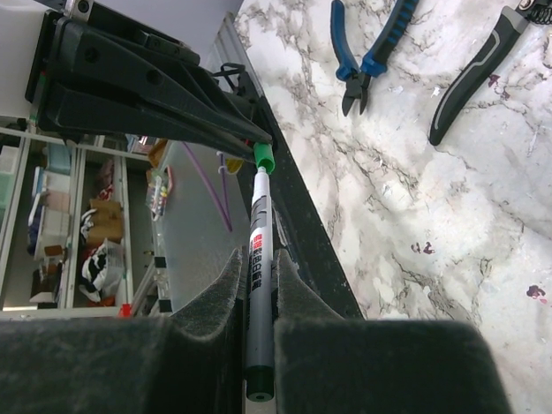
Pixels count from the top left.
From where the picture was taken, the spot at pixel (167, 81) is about 19.9 cm away.
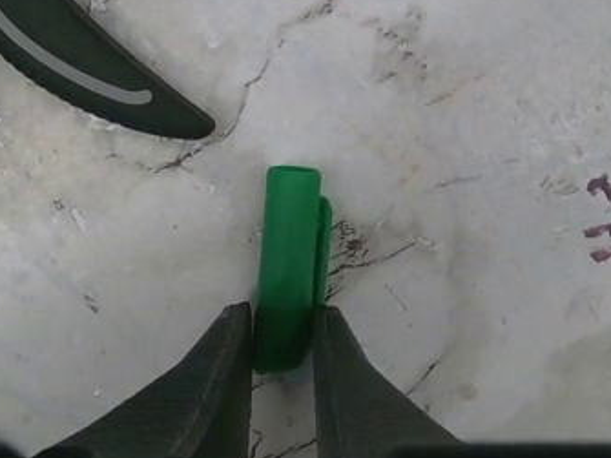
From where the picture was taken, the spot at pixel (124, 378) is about 15.8 cm away.
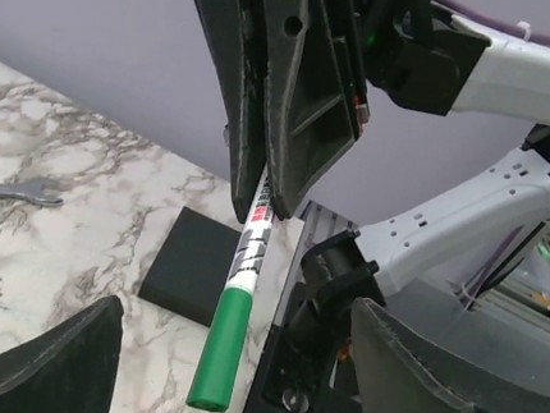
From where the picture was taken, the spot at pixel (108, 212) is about 62.4 cm away.
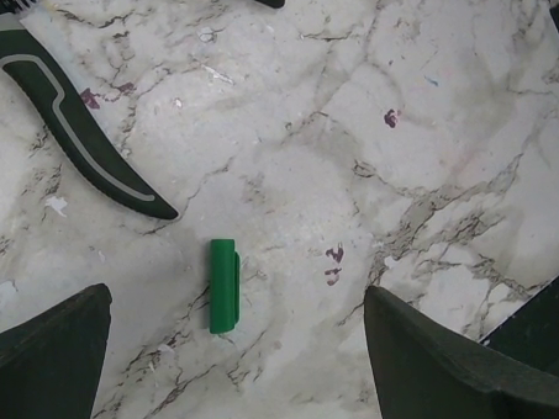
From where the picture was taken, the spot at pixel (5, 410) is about 8.2 cm away.
